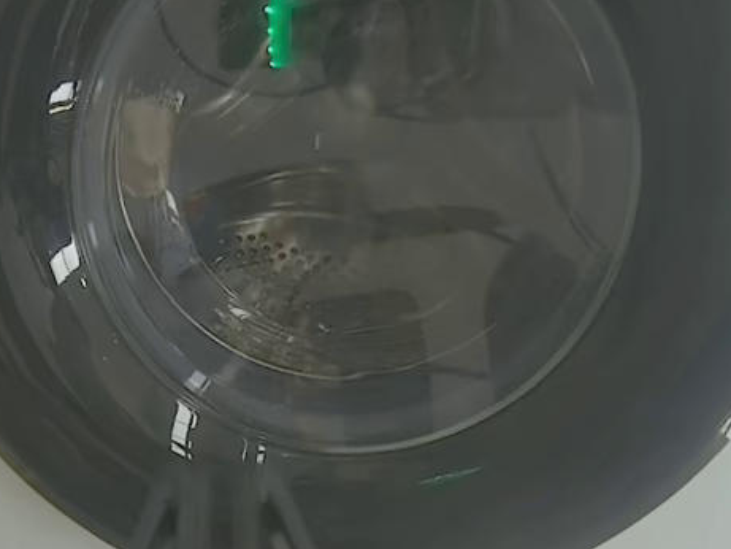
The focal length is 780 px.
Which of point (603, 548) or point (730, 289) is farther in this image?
point (603, 548)

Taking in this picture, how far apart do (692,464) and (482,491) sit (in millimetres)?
110

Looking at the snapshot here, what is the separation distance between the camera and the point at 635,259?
1.395 ft

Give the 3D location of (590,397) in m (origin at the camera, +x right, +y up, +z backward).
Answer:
(0.123, -0.069, -0.439)

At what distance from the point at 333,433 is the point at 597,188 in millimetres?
194

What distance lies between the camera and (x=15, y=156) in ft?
1.277

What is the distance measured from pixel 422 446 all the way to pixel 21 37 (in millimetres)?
305

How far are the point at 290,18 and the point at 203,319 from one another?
16.9cm

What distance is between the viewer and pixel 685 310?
41.8cm

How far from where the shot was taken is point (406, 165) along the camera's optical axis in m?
0.428

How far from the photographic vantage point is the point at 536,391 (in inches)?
17.54

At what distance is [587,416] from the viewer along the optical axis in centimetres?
44.0

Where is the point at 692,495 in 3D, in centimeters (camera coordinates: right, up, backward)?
(19.9, -13.6, -48.4)

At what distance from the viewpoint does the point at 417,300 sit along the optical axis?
0.446 metres

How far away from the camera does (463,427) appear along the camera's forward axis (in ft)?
1.480

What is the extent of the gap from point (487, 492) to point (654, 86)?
22.6cm

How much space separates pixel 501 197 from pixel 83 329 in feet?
0.781

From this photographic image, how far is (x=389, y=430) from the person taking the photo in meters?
0.456

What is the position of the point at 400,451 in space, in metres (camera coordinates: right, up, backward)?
(0.022, -0.105, -0.453)
